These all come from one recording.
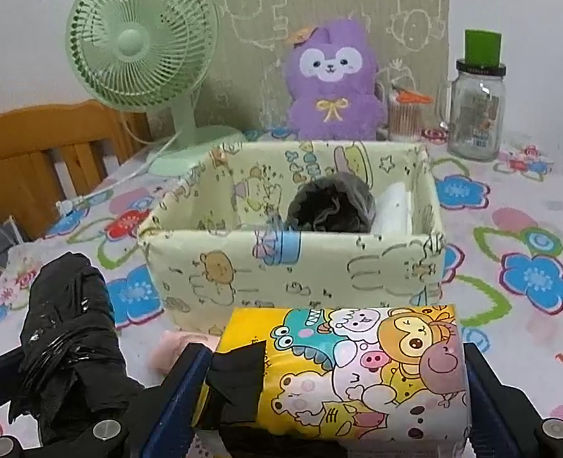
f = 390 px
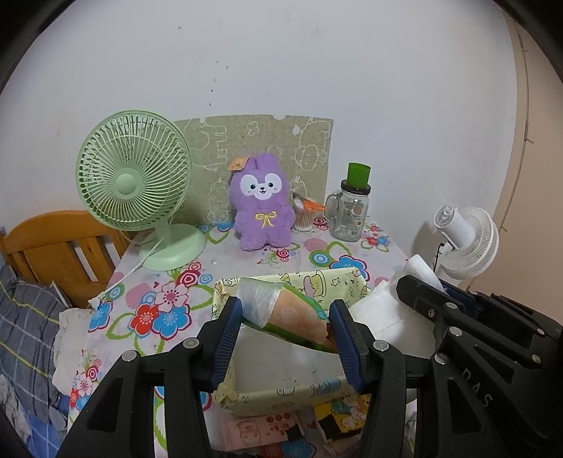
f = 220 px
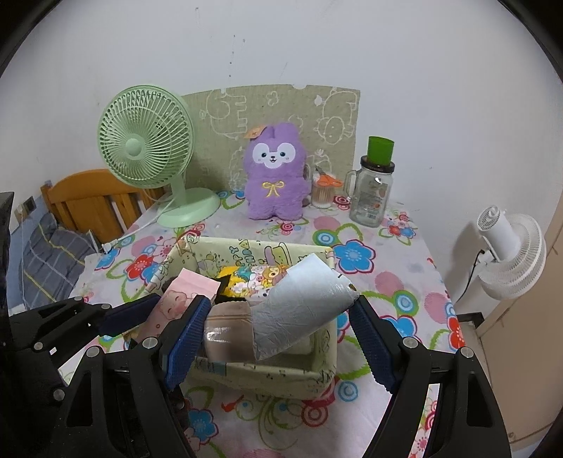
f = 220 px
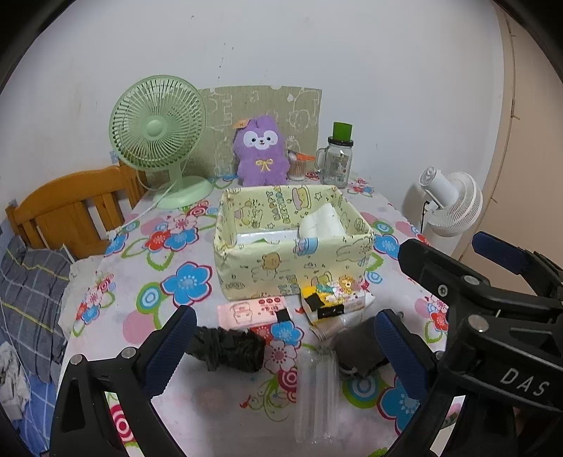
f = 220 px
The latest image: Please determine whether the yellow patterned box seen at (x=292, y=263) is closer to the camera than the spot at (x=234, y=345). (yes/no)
no
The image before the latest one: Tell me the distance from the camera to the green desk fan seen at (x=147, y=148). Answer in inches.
11.8
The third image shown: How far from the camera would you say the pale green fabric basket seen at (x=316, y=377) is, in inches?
5.3
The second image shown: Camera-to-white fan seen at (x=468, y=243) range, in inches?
21.8
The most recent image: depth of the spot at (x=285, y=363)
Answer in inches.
8.7
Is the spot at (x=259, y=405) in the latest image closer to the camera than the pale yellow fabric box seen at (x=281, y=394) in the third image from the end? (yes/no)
no
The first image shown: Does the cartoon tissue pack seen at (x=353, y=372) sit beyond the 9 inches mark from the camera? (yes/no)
no
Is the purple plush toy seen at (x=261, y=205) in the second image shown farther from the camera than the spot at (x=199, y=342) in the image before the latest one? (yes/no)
yes
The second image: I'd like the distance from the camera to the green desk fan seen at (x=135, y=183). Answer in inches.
10.3
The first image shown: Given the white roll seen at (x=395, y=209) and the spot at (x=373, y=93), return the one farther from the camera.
spot at (x=373, y=93)
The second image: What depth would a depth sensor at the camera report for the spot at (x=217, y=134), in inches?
17.6
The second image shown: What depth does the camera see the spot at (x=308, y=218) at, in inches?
21.2
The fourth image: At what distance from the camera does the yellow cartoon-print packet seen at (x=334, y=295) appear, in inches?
10.3
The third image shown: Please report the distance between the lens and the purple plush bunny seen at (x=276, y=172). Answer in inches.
16.7
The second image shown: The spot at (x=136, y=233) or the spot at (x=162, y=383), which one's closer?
spot at (x=162, y=383)
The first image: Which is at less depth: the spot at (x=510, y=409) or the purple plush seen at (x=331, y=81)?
spot at (x=510, y=409)
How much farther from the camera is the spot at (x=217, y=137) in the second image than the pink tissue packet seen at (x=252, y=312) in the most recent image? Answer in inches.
7.4
